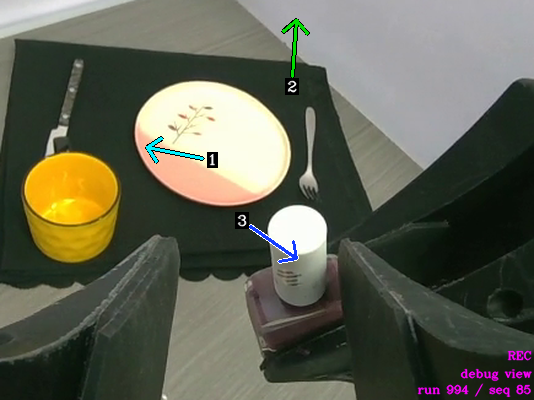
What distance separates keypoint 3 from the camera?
It's roughly 12.4cm from the lens.
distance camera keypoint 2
Somewhere near 84.8cm.
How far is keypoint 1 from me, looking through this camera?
Somewhere near 60.4cm.
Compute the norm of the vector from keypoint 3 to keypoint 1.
Just about 51.2cm.
